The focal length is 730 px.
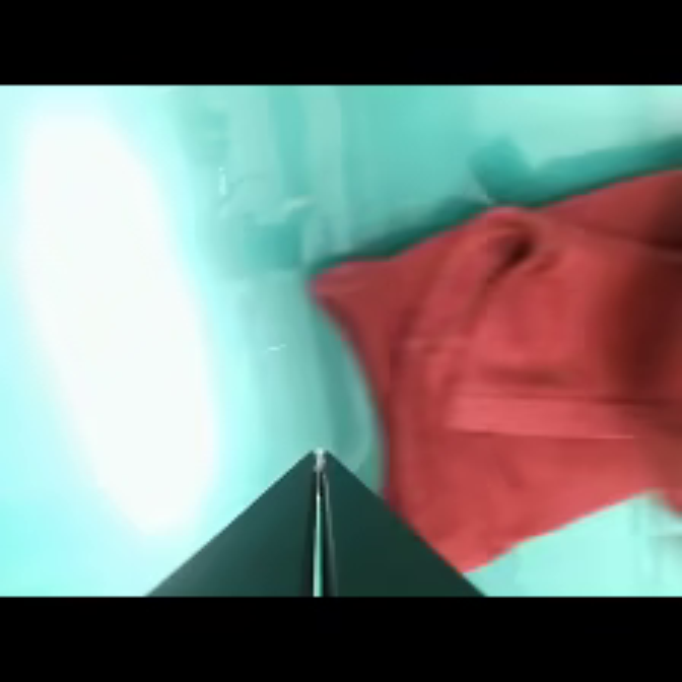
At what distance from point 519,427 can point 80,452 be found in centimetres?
21.7

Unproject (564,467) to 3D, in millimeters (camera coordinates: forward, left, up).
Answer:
(363, -122, -57)

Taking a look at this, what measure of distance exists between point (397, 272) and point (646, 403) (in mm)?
140

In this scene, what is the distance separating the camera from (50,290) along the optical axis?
33.8cm

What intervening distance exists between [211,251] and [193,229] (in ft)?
0.04

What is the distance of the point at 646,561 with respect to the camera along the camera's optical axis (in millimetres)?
438

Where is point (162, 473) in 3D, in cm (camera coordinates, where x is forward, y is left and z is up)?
(37.6, 8.0, -6.2)

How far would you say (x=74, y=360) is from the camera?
0.35 m

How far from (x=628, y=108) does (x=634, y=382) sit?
13.0cm

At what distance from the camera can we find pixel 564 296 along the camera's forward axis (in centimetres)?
34.3

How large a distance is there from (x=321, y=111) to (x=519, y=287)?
121mm

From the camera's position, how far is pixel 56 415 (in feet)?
1.17

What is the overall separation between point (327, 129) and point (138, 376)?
0.15m

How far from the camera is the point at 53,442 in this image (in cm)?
36.2

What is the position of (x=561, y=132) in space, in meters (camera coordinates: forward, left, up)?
(0.345, -0.115, 0.104)

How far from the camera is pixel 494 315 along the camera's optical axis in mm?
339

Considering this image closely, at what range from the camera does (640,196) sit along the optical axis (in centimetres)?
34.1

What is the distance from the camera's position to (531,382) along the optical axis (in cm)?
35.0
